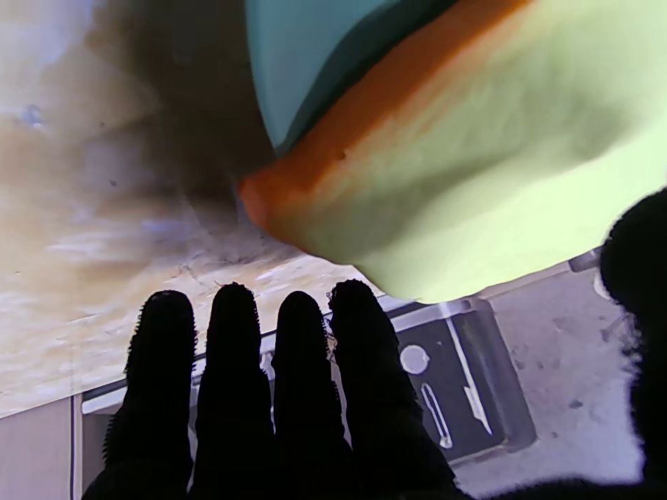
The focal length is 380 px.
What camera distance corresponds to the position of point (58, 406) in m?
0.319

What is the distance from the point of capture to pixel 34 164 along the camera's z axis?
3.50 inches

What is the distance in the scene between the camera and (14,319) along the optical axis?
0.163m

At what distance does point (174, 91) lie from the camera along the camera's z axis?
0.082 m

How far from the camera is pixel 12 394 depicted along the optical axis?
265mm

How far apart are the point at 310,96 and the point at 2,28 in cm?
5.2

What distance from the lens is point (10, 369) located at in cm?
21.9

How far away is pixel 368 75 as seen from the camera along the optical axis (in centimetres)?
7.0

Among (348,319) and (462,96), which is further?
(348,319)

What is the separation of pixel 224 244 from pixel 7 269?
71 millimetres

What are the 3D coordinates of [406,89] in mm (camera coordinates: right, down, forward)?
(13, -28, 65)

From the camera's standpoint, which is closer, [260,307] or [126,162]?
[126,162]

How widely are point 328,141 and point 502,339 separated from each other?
0.865ft

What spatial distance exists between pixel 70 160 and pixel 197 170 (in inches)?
1.18

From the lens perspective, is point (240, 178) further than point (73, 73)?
Yes

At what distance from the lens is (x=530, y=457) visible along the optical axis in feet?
0.839

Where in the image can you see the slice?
(497, 159)

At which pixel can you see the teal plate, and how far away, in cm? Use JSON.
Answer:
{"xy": [297, 56], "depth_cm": 6.3}

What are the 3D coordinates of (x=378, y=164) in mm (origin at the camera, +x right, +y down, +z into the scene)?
(9, -17, 74)
